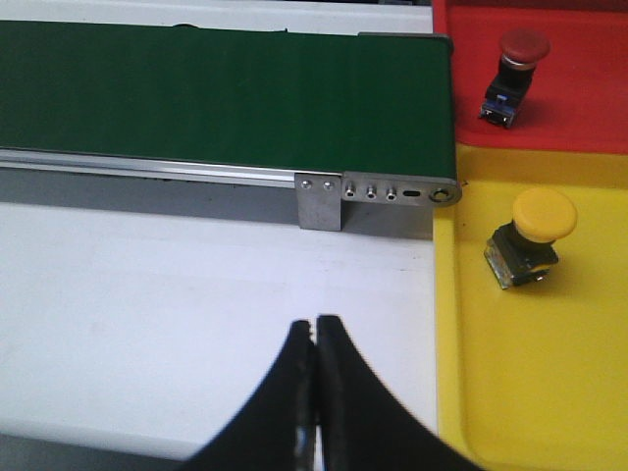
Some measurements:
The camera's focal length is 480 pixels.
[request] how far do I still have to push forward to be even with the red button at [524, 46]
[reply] 309 mm
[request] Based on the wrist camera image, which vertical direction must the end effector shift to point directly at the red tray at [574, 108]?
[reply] Up
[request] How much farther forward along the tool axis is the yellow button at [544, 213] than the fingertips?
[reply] 182 mm
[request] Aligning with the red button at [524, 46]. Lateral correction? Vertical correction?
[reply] 162 mm right and 67 mm up
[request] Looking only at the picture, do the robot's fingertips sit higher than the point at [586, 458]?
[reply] Yes
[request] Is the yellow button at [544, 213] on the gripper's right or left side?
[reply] Right
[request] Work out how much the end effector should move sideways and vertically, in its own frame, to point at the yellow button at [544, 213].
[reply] 137 mm right and 27 mm down
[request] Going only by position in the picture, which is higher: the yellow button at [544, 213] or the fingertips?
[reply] The yellow button at [544, 213]
